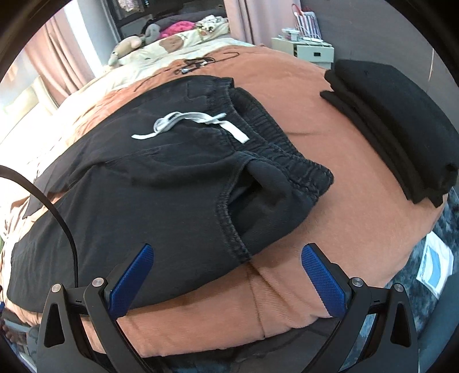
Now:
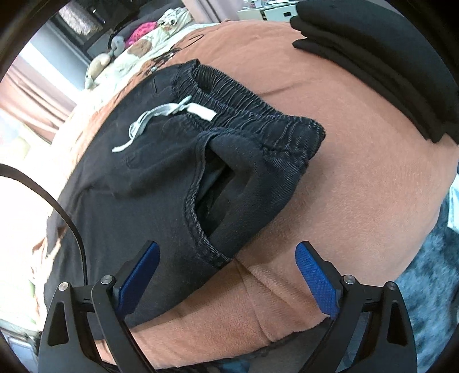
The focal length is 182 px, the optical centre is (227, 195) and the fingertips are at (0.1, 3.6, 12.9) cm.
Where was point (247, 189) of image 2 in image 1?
[278, 208]
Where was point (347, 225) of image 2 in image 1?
[334, 250]
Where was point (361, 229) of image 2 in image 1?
[344, 255]
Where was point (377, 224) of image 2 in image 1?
[356, 254]
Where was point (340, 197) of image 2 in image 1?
[332, 229]
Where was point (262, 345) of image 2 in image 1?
[258, 337]
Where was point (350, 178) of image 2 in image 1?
[342, 216]
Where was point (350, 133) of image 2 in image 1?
[349, 183]
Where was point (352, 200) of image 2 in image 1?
[340, 233]
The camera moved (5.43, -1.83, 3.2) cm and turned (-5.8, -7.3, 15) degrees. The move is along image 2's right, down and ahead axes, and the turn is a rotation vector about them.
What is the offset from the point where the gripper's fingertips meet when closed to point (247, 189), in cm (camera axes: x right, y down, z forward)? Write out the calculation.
In image 1: (278, 208)
Lens distortion: small
Corrected for the turn = (278, 208) rotated by (5.8, 7.3, -15) degrees = (303, 172)
Disparity in x = 303 - 247 = 56 px
Pixels from centre = 303 - 227 = 76 px
Depth = (focal length · move right - pixels from centre · move ahead) / disparity = (182 · 5.43 - 76 · 3.2) / 56 = (988.26 - 243.2) / 56 = 745.06 / 56 = 13.3 cm
Right of the camera = (x - centre x) · depth / focal length = (247 - 227) · 13.3 / 182 = 1.5 cm
Down from the camera = (y - centre y) · depth / focal length = (189 - 195) · 13.3 / 182 = -0.4 cm
From the fingertips = (right, down, depth) - fingertips = (1.5, -0.4, 13.3) - (0.1, 3.6, 12.9) = (1.4, -4.0, 0.4) cm
Between the fingers? no
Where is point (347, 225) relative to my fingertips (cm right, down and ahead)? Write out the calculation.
In image 1: (334, 250)
Lens distortion: too large to triangulate
Depth by eye ≈ 15.1 cm
Right of the camera ≈ 12.0 cm
Down from the camera ≈ 3.0 cm
From the fingertips = (right, down, depth) - fingertips = (12.0, 3.0, 15.1) - (0.1, 3.6, 12.9) = (11.9, -0.6, 2.2) cm
Between the fingers? no
